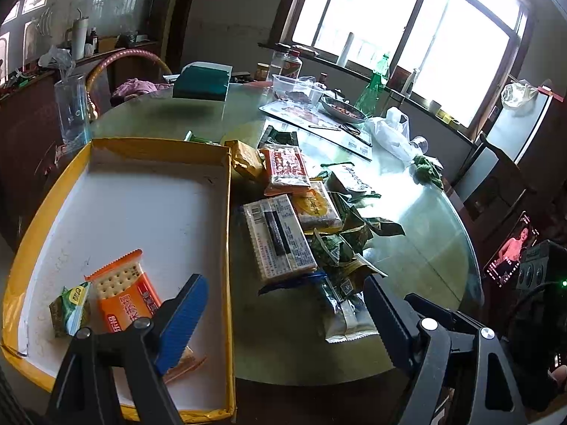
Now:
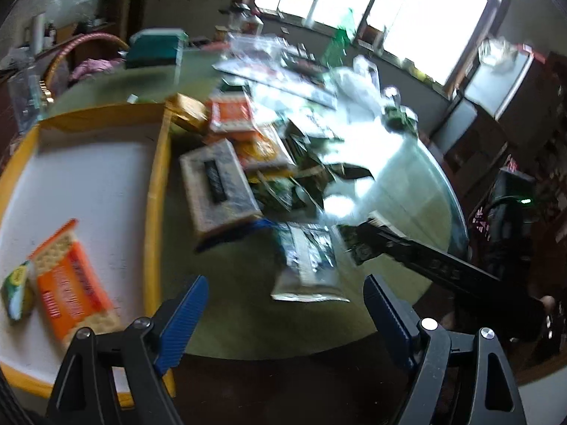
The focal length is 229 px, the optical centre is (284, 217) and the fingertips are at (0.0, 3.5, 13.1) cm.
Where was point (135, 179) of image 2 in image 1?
[198, 219]
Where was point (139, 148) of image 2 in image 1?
[198, 188]
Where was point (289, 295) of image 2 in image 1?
[339, 337]
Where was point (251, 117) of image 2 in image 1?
[305, 172]
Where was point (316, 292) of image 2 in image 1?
[357, 331]
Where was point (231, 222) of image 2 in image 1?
[292, 272]
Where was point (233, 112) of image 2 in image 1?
[288, 165]
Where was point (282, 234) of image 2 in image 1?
[330, 283]
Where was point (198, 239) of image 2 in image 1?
[263, 284]
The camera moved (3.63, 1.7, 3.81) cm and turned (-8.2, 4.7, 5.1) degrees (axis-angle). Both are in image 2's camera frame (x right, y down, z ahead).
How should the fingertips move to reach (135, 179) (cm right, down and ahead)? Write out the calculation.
In image 1: (198, 219)
Lens distortion: too large to triangulate
Depth ≈ 20.4 cm
Right of the camera ≈ -15.8 cm
Down from the camera ≈ -4.0 cm
From the fingertips = (right, down, depth) - fingertips = (-15.8, -4.0, 20.4) - (0.0, 3.5, 13.1) = (-15.8, -7.5, 7.3) cm
Between the fingers? no
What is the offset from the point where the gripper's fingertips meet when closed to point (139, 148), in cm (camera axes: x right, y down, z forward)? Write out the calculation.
In image 1: (198, 188)
Lens distortion: too large to triangulate
Depth ≈ 23.0 cm
Right of the camera ≈ -17.8 cm
Down from the camera ≈ -8.4 cm
From the fingertips = (right, down, depth) - fingertips = (-17.8, -8.4, 23.0) - (0.0, 3.5, 13.1) = (-17.8, -11.9, 9.9) cm
Between the fingers? no
